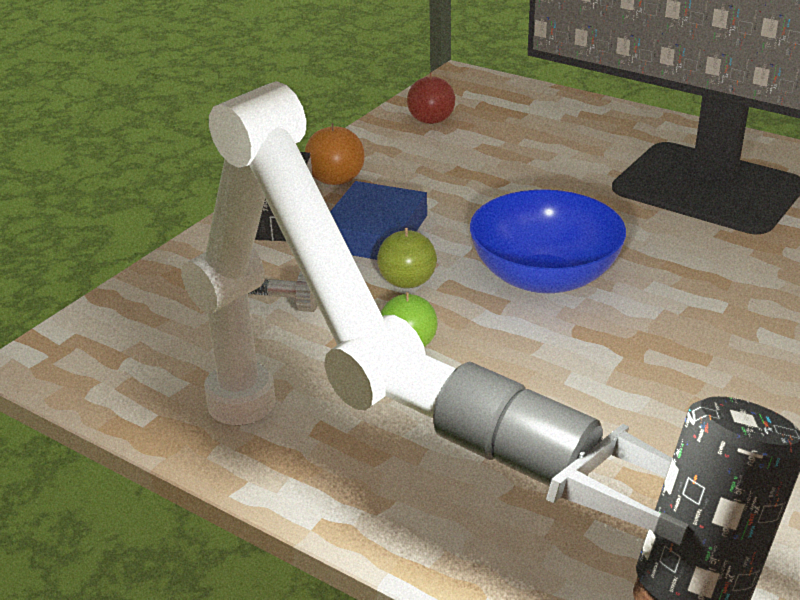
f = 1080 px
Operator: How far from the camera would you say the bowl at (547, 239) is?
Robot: The depth of the bowl at (547, 239) is 134 cm.
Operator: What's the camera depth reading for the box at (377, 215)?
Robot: In camera coordinates, the box at (377, 215) has a depth of 135 cm.
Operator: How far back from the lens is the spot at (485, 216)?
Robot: The spot at (485, 216) lies at roughly 131 cm from the camera.
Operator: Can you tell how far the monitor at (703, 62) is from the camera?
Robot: From the viewpoint of this photo, the monitor at (703, 62) is 137 cm away.
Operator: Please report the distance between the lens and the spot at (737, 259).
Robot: By my estimate, the spot at (737, 259) is 131 cm from the camera.
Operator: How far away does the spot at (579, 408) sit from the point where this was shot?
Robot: The z-distance from the camera to the spot at (579, 408) is 109 cm.
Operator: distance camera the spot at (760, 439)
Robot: The distance from the camera to the spot at (760, 439) is 66 cm.
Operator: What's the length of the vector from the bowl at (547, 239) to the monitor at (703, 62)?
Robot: Straight-line distance, the bowl at (547, 239) to the monitor at (703, 62): 30 cm.
